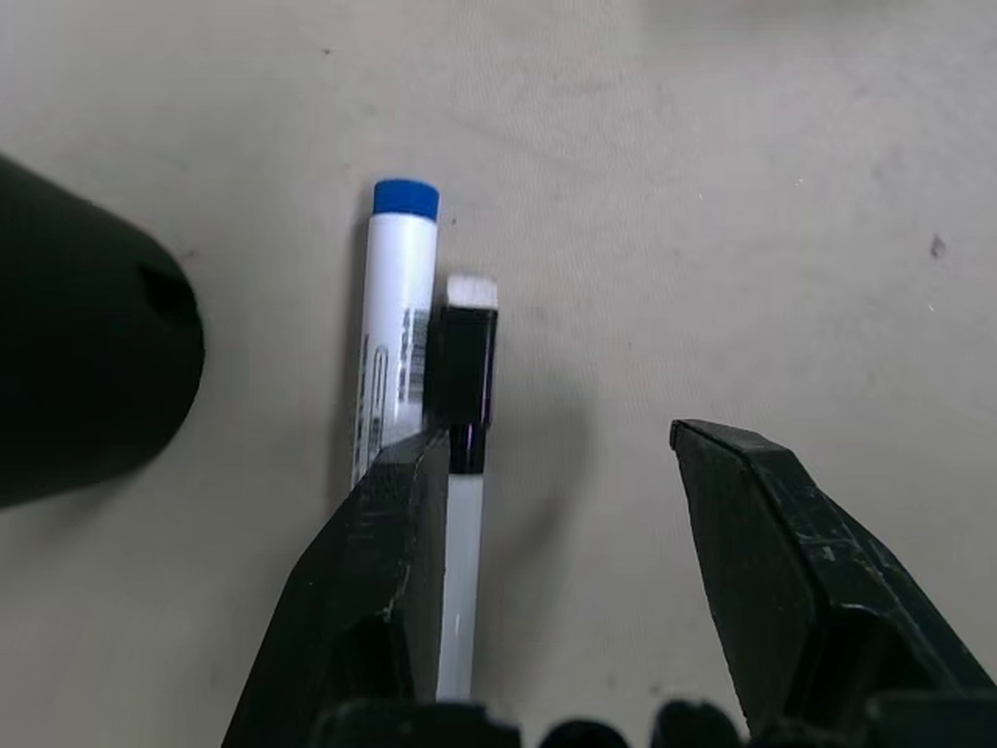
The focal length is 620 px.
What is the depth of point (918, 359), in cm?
13.0
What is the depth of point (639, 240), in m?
0.130
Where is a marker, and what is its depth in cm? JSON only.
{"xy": [407, 206], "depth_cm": 12.1}
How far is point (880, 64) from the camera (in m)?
0.130
